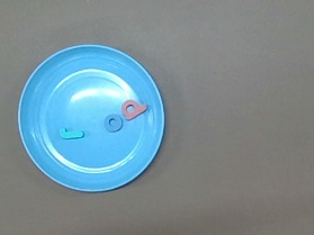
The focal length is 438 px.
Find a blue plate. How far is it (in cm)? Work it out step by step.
Pixel: (51, 153)
Edge pixels: (91, 45), (91, 191)
Span in pixels = 191 − 45 = 146 px
Real span ≈ 19.8 cm
Distance from the camera = focal length × real span / span in pixels = 438 × 19.8 / 146 = 59.4 cm
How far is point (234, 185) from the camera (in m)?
0.626
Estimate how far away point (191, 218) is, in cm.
63.3
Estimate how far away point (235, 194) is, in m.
0.628
